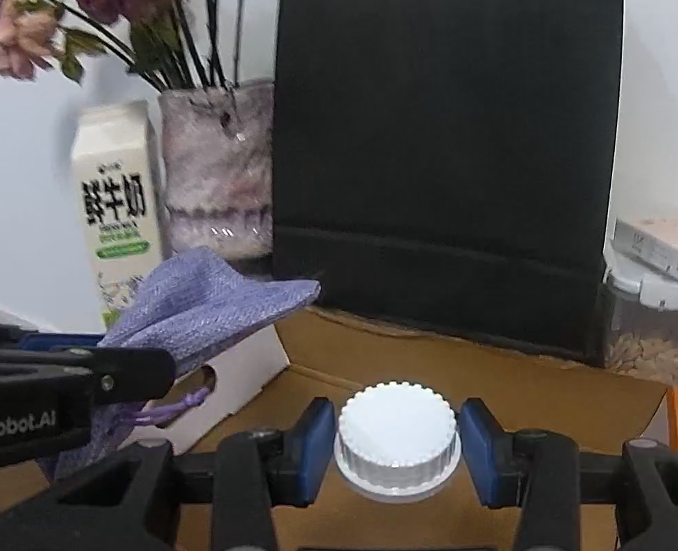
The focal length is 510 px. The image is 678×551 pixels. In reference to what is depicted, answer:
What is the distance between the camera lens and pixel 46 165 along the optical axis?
2.252 feet

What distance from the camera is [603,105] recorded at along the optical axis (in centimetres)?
26.6

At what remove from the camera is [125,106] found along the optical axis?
42.0cm

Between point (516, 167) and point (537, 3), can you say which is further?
point (516, 167)

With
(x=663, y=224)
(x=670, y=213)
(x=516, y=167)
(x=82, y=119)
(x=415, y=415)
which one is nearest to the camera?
(x=415, y=415)

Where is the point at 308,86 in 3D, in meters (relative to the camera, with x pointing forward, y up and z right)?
(0.360, 0.140, -0.025)

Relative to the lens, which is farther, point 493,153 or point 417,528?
point 493,153

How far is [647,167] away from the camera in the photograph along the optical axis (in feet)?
1.209

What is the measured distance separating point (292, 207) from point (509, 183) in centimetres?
17.0

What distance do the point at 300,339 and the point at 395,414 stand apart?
282mm

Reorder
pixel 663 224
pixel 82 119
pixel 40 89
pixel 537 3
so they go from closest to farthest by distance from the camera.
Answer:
pixel 537 3 < pixel 663 224 < pixel 82 119 < pixel 40 89

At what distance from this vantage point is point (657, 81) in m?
0.339

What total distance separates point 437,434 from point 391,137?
25.5 cm

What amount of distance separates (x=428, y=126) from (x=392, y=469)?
26.0 cm

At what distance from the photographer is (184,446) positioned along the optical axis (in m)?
0.334

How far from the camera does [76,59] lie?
372 millimetres

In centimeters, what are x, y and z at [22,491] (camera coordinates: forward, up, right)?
(29.4, -15.2, -23.6)

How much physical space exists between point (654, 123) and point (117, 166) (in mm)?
456

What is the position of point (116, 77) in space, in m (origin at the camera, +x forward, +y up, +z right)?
(0.572, 0.249, -0.289)

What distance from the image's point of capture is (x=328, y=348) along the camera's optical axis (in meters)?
0.408

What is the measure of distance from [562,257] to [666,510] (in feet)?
0.921

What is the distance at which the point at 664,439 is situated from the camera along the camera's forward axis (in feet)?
0.801

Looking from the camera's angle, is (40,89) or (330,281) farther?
(40,89)
